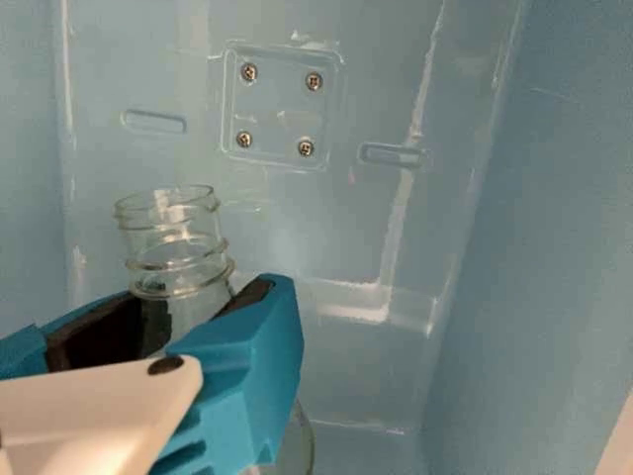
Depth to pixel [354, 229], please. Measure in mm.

202

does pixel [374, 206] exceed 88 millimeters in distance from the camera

yes

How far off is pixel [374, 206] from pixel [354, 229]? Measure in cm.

1.4

